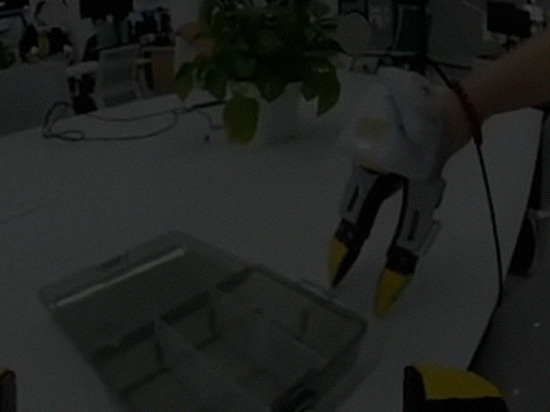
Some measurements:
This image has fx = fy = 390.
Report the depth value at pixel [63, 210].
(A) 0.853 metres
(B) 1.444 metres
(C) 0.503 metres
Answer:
(C)
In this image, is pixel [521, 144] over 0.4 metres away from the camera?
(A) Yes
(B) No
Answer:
(A)
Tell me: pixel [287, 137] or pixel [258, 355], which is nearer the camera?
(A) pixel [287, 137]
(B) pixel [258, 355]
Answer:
(B)
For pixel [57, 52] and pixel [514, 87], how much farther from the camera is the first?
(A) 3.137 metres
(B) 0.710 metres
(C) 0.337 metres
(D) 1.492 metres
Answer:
(A)
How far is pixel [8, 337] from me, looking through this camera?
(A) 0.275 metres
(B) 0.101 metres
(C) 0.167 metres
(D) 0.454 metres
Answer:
(A)
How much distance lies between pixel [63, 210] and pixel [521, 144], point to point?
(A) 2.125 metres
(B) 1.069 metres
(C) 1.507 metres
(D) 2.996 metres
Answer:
(B)
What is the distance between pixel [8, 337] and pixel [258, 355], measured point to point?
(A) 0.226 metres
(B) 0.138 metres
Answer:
(A)
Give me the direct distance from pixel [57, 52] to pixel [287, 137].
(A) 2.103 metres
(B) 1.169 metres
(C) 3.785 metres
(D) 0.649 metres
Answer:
(C)
